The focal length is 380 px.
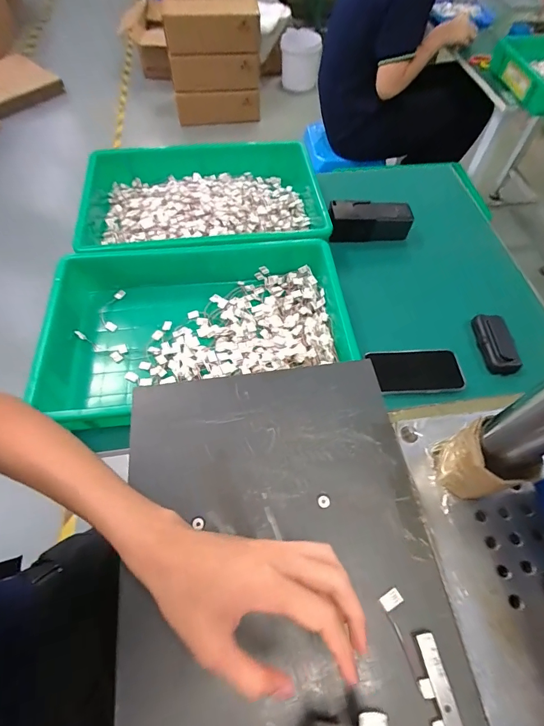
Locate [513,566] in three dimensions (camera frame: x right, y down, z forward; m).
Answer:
(0.233, 0.197, 0.363)

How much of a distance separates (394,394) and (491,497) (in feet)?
0.636

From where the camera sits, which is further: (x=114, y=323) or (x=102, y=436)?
(x=114, y=323)

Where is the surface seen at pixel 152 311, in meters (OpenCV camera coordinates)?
(-0.203, -0.089, 0.641)

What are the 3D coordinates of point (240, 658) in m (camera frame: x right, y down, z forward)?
(-0.020, 0.187, 0.238)

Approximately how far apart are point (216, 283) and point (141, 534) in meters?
0.472

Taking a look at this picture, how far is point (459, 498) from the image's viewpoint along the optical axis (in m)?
0.395

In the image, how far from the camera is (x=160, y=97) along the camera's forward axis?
219.0 cm

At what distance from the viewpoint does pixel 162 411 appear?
1.450 ft

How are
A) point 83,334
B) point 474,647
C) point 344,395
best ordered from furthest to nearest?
point 83,334, point 344,395, point 474,647

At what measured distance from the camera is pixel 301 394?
45.3 centimetres

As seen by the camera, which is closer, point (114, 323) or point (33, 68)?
point (114, 323)

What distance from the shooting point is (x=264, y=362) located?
57.7 centimetres

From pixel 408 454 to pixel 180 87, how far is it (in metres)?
2.486

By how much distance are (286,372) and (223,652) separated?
0.294 meters

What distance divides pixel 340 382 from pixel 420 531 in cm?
18.0

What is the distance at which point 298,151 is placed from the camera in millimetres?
788

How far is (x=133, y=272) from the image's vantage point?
0.622m

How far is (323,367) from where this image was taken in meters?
0.479

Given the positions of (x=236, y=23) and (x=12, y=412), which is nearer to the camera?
(x=12, y=412)

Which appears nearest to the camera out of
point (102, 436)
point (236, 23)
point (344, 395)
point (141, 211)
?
point (344, 395)

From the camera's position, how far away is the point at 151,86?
2223 mm

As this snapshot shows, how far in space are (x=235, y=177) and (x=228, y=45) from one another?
1637 mm
